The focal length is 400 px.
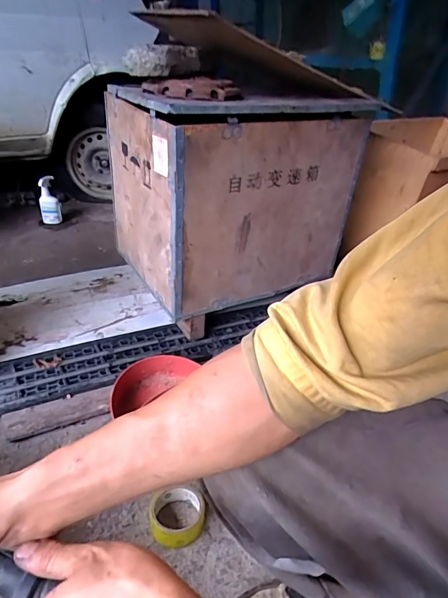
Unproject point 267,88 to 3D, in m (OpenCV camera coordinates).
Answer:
(0.114, -0.553, 1.040)

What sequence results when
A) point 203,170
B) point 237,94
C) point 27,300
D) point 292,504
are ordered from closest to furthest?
point 292,504, point 203,170, point 237,94, point 27,300

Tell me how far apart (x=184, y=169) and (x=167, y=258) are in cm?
24.1

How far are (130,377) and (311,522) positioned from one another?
0.708 meters

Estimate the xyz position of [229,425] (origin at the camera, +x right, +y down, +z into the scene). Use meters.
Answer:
(0.004, 0.093, 0.291)

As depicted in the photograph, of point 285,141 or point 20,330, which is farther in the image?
point 20,330

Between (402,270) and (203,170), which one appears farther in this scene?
(203,170)

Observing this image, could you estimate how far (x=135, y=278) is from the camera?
4.693 feet

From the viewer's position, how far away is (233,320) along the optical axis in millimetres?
1243

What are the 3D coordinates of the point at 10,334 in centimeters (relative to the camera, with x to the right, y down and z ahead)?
(-61.4, 10.3, 114.4)

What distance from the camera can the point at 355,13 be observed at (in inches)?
80.54

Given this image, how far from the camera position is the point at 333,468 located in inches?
12.86

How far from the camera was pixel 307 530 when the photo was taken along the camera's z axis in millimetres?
322

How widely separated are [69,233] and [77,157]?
0.484 meters

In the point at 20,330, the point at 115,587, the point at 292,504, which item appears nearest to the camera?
the point at 115,587

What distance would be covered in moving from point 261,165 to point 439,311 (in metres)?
0.753

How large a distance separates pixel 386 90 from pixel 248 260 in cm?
170.9

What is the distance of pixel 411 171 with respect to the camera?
1.278 meters

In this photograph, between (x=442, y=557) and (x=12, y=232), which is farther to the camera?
(x=12, y=232)

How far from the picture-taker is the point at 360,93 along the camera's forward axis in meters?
1.013

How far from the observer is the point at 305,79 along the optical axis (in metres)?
1.081

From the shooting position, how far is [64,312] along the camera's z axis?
4.078 ft

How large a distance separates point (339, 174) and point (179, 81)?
469 millimetres
